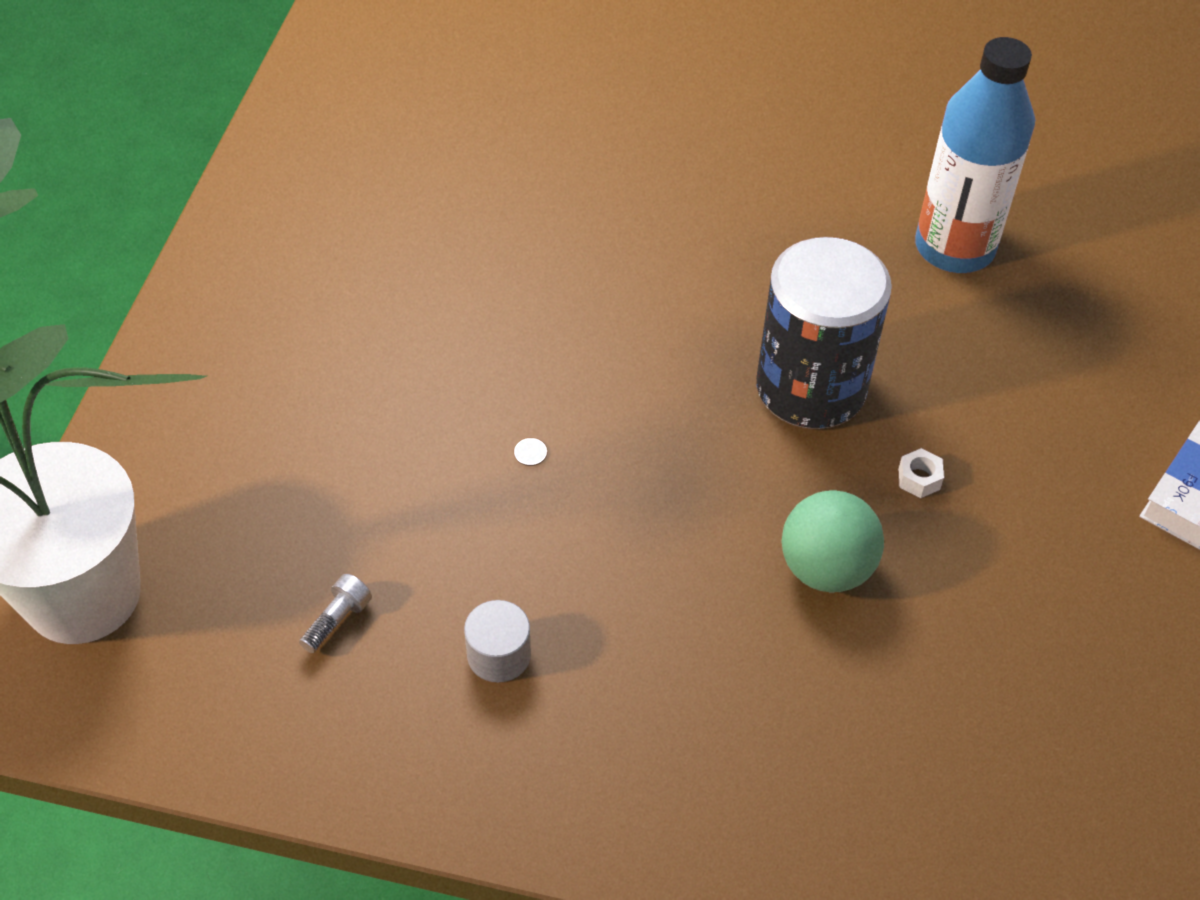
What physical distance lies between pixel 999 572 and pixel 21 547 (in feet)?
1.89

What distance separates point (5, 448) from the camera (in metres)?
2.21

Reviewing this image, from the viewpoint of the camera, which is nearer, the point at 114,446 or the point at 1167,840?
the point at 1167,840

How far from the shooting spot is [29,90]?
262.6 centimetres

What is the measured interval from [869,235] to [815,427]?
18.6 centimetres

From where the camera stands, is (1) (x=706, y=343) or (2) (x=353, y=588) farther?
(1) (x=706, y=343)

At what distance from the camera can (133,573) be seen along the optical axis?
95.8 centimetres

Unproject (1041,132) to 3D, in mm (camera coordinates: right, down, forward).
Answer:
(336, -241, 1244)

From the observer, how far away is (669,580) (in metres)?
1.00

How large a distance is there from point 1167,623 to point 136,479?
64.6 centimetres

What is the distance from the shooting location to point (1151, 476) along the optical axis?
1054 millimetres

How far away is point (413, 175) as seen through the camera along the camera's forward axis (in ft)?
3.96

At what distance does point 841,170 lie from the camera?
3.992 feet

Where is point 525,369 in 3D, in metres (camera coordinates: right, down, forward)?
(-0.050, -0.054, 1.100)

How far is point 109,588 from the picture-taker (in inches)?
36.72

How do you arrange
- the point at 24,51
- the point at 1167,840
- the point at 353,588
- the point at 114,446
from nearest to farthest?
the point at 1167,840
the point at 353,588
the point at 114,446
the point at 24,51

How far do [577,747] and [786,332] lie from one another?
284 mm

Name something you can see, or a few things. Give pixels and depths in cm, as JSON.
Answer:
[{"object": "bolt", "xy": [342, 603], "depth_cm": 97.0}, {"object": "bottle", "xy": [978, 162], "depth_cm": 107.3}]
